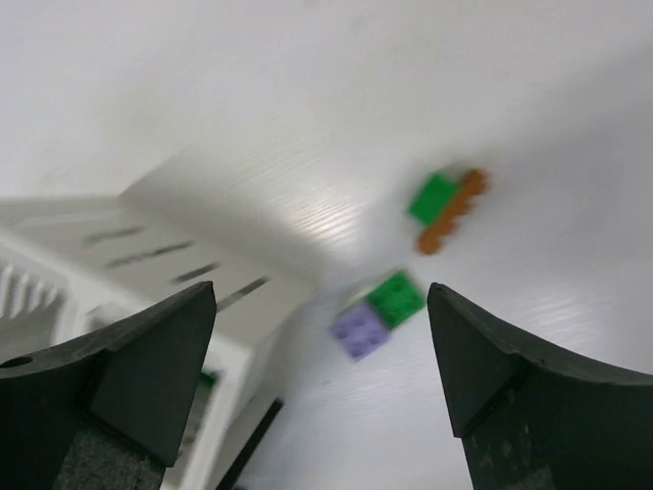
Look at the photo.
Prompt: Tell me how far into the scene the spot at pixel <140, 168> sits, measured from the camera. (Unit: centimetres)
Response: 32.7

Prompt: Checking: how far is the purple-green legos from my camera right now in centimetres?
Response: 28.2

